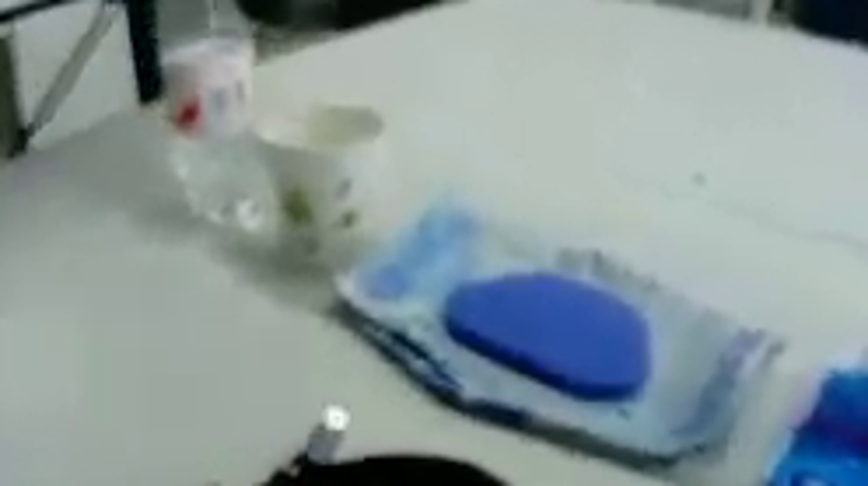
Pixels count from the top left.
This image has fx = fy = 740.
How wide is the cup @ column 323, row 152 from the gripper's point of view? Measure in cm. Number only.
5.8
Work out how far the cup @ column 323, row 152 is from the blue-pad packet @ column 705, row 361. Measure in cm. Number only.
21.9
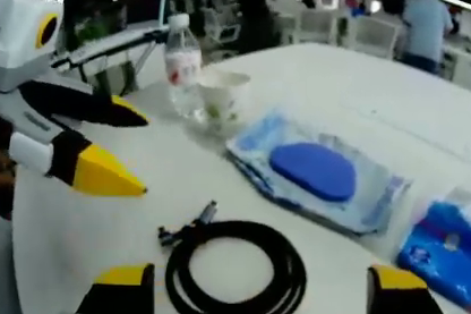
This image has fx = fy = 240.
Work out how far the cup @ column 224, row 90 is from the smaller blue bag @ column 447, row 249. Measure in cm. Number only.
30.9
